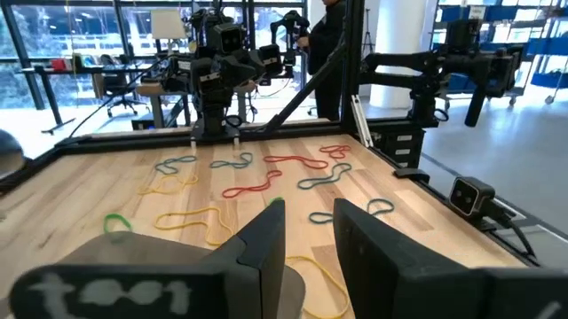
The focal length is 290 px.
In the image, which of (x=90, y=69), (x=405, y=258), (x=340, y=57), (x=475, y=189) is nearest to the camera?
(x=405, y=258)

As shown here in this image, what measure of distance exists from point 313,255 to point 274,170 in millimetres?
263

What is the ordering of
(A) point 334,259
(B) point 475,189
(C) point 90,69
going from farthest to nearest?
(C) point 90,69
(B) point 475,189
(A) point 334,259

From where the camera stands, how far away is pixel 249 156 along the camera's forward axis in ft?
2.164

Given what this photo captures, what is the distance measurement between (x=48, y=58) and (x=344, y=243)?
5051 mm

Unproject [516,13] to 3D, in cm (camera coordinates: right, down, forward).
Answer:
(305.1, -196.6, 375.7)

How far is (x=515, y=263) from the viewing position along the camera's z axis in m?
0.328

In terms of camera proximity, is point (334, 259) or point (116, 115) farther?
point (116, 115)

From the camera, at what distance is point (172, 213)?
0.441m

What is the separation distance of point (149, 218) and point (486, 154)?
3.259m

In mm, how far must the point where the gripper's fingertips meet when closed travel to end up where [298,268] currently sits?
245

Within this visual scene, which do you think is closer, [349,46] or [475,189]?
[475,189]

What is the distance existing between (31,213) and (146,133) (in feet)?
1.404

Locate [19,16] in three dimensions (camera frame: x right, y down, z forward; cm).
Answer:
(-333.1, -182.7, 357.0)

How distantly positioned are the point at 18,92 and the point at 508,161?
5.963 metres

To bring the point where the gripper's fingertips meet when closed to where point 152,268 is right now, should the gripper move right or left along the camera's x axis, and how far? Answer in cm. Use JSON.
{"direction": "left", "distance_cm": 2.7}

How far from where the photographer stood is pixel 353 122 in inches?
31.06

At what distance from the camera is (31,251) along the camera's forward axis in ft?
1.196

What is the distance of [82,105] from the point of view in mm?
4148

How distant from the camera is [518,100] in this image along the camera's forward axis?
4888mm

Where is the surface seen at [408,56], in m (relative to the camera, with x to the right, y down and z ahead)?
(0.328, -0.283, 0.762)

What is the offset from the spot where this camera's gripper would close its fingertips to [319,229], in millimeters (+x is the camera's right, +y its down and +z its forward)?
(36, 74, 288)

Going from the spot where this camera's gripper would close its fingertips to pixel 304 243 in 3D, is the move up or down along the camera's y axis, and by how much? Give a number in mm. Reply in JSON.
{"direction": "down", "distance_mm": 86}

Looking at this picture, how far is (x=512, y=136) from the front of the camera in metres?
3.304

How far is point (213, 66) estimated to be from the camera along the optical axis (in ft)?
1.814

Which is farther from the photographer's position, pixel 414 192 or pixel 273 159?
pixel 273 159

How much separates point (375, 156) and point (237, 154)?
316mm
